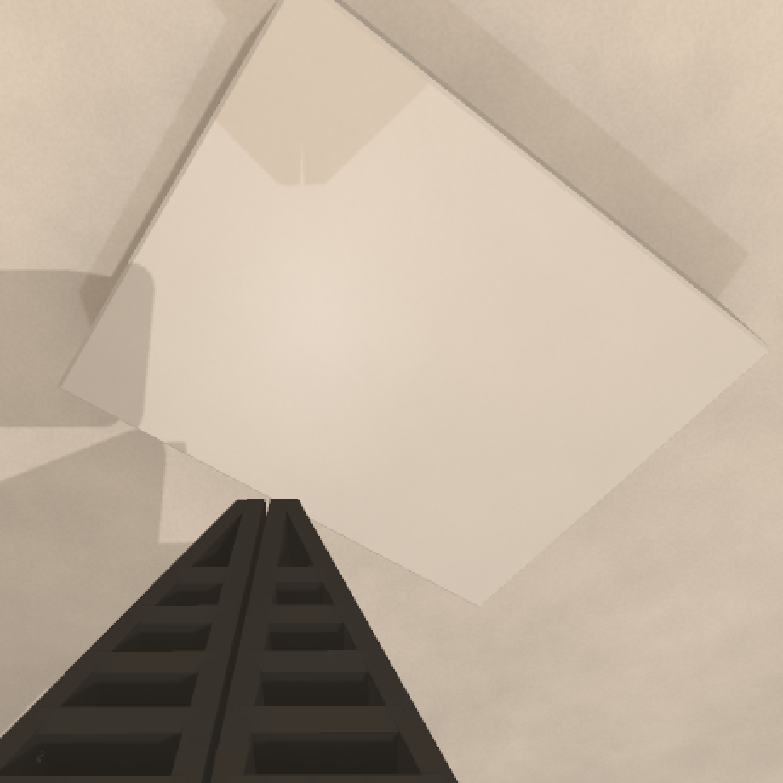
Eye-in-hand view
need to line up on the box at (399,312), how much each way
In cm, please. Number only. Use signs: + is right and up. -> (1.9, 0.2)
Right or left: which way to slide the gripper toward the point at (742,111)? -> right
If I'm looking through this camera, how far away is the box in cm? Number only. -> 13.6
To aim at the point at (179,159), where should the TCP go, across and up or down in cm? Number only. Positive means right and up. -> (-2.5, 2.6)
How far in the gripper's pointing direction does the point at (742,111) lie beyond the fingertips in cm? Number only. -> 8.4
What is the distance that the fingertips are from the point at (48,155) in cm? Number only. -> 10.1
